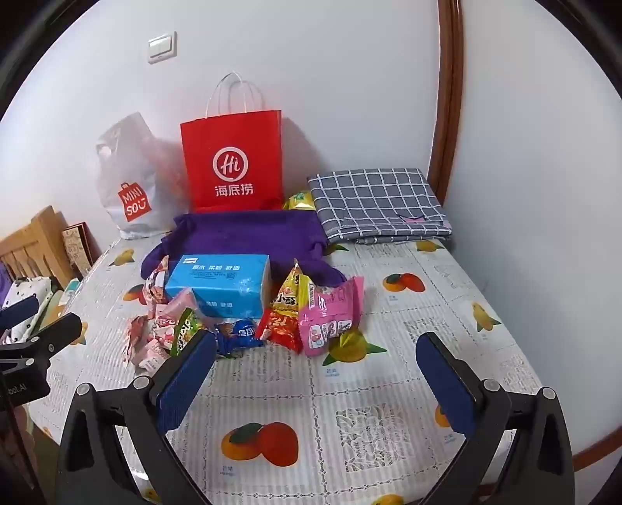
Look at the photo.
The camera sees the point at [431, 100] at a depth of 20.6 in.
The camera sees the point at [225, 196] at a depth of 21.0 in.
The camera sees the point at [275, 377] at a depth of 10.4 in.
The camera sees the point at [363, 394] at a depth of 9.8 in.
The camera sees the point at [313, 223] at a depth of 20.2 in.
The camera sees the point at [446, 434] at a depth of 7.6 in.
